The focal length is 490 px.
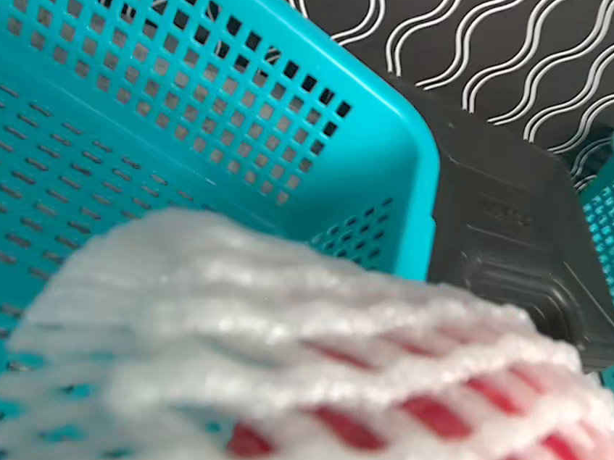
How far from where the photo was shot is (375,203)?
10.39 inches

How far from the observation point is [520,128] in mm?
434

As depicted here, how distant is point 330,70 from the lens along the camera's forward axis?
0.25 meters

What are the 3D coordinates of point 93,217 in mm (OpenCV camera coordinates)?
(-100, -5, 274)

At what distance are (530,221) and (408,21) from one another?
0.17 m

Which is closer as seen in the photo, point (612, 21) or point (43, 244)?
point (43, 244)

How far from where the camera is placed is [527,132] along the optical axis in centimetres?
43.8

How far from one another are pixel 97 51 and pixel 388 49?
7.60 inches

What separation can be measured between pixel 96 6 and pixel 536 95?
1.074ft

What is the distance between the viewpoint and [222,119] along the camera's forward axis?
29.0 cm

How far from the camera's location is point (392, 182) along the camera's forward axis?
260 mm

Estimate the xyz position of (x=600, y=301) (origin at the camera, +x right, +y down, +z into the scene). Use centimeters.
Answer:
(22.3, 5.1, 32.9)

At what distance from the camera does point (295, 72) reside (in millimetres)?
266

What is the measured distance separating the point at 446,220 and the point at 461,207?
0.02 meters

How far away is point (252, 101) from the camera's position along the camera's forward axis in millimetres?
280

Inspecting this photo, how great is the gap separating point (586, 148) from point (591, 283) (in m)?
0.18

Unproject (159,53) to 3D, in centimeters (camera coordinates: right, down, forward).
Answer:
(-7.0, -8.4, 27.7)

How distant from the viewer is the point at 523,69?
381 millimetres

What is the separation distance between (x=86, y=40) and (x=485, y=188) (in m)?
0.24
